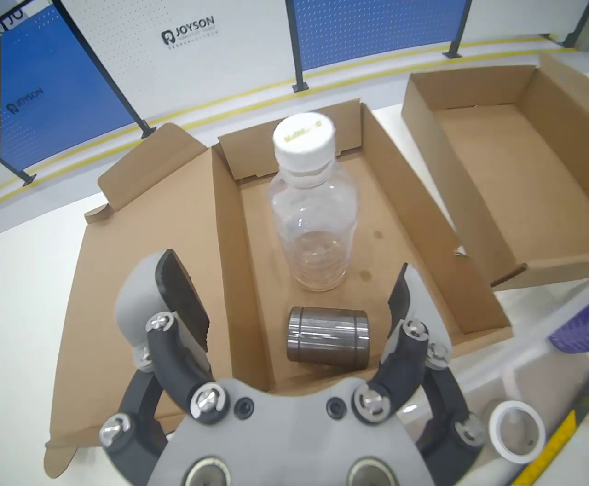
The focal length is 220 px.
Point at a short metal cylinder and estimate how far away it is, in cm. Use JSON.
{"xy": [327, 338], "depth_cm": 18.6}
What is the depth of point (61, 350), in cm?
26.8
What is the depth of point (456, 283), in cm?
21.0
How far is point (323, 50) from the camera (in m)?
1.702
